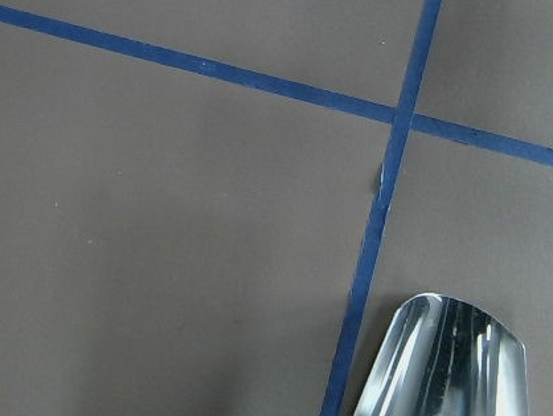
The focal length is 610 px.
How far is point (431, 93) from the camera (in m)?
0.365
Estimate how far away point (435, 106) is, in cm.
36.4
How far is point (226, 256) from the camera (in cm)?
35.5
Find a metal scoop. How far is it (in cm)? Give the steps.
Pixel: (446, 387)
Edges: (369, 375), (525, 375)
Size in pixels = 525 - 369 = 156 px
Actual size ~ 8.4 cm
Depth = focal length * actual size / size in pixels = 610 * 8.4 / 156 = 32.8 cm
